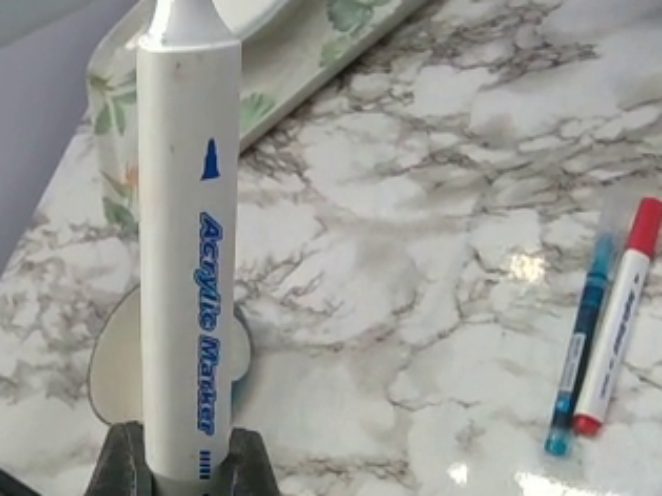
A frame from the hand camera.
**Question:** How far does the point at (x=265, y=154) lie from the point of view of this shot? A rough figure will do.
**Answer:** 65 centimetres

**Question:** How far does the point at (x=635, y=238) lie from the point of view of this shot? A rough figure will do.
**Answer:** 42 centimetres

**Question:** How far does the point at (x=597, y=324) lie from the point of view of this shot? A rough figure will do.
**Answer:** 42 centimetres

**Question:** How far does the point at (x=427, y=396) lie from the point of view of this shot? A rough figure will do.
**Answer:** 45 centimetres

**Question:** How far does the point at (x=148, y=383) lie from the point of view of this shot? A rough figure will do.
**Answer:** 11 centimetres

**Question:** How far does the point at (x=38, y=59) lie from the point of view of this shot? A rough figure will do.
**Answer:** 86 centimetres

